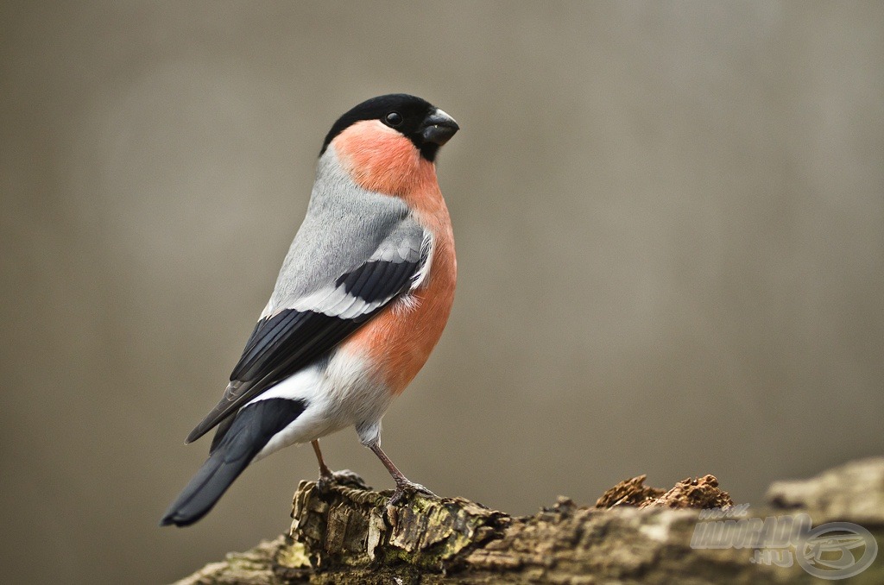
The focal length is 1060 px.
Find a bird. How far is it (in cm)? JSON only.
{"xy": [344, 302], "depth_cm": 31.9}
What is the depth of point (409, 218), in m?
0.345
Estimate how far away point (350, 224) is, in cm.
34.1
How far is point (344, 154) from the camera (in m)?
0.368
